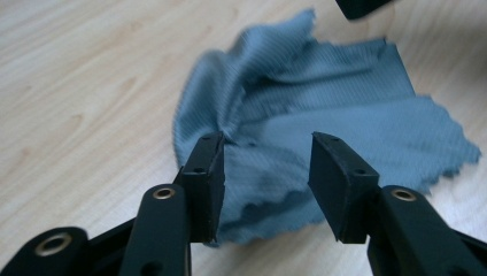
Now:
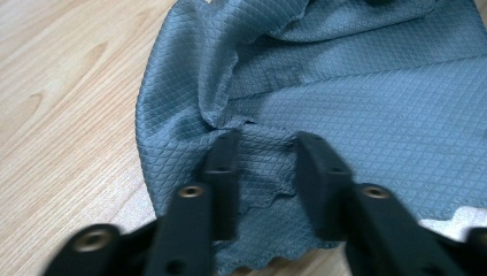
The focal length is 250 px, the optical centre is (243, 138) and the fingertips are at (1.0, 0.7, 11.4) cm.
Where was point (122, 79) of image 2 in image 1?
[149, 106]
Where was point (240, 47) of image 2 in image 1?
[245, 84]
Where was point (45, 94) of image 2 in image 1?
[84, 116]
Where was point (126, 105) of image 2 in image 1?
[154, 125]
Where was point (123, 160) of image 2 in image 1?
[152, 166]
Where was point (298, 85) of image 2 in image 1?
[286, 113]
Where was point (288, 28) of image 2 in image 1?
[280, 73]
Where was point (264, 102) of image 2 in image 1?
[262, 125]
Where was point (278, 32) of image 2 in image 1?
[273, 75]
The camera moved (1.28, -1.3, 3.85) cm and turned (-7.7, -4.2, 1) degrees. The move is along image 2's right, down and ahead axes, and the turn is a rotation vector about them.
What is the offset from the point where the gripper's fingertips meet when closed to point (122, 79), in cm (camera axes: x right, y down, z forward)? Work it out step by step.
Match in image 1: (149, 106)
Lens distortion: small
Without the rotation = (149, 106) rotated by (7.7, 4.2, -1) degrees = (166, 74)
Parallax in x = 166 - 122 = 44 px
Pixels from centre = 166 - 243 = -77 px
Depth = (focal length * move right - pixels from centre * move ahead) / parallax = (250 * 1.28 - (-77) * 3.85) / 44 = (320 - (-296.45)) / 44 = 616.45 / 44 = 14.0 cm
Right of the camera = (x - centre x) * depth / focal length = (122 - 243) * 14.0 / 250 = -6.8 cm
Down from the camera = (y - centre y) * depth / focal length = (79 - 138) * 14.0 / 250 = -3.3 cm
Offset = (right, down, depth) - fingertips = (-6.8, -3.3, 14.0) - (1.0, 0.7, 11.4) = (-7.8, -4.0, 2.6) cm
Would the fingertips close on that exact spot? no
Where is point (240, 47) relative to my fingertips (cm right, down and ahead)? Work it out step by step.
Match in image 1: (245, 84)
Lens distortion: small
Without the rotation = (245, 84) rotated by (7.7, 4.2, -1) degrees = (263, 47)
Parallax in x = 263 - 240 = 23 px
Pixels from centre = 263 - 243 = 20 px
Depth = (focal length * move right - pixels from centre * move ahead) / parallax = (250 * 1.28 - 20 * 3.85) / 23 = (320 - 77) / 23 = 243 / 23 = 10.6 cm
Right of the camera = (x - centre x) * depth / focal length = (240 - 243) * 10.6 / 250 = -0.1 cm
Down from the camera = (y - centre y) * depth / focal length = (47 - 138) * 10.6 / 250 = -3.9 cm
Offset = (right, down, depth) - fingertips = (-0.1, -3.9, 10.6) - (1.0, 0.7, 11.4) = (-1.1, -4.6, -0.8) cm
Would the fingertips close on that exact spot? no
